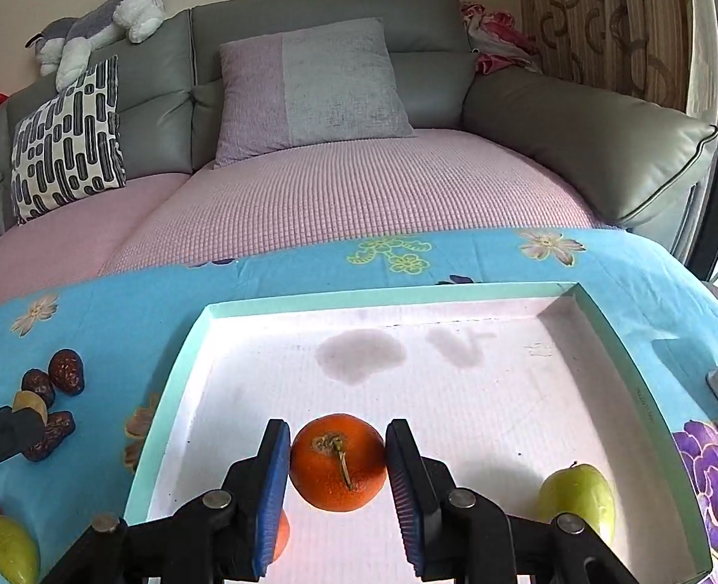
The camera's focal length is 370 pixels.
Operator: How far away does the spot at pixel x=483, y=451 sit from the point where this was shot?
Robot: Roughly 7.2 in from the viewpoint.
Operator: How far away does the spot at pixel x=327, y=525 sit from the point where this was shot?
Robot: Roughly 6.1 in from the viewpoint.
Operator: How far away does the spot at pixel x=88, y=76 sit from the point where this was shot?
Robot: Roughly 26.1 in from the viewpoint.
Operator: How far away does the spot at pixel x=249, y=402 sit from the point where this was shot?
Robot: Roughly 8.7 in from the viewpoint.
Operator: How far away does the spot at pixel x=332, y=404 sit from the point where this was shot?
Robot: Roughly 8.5 in from the viewpoint.
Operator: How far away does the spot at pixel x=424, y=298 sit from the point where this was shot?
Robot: Roughly 10.3 in from the viewpoint.
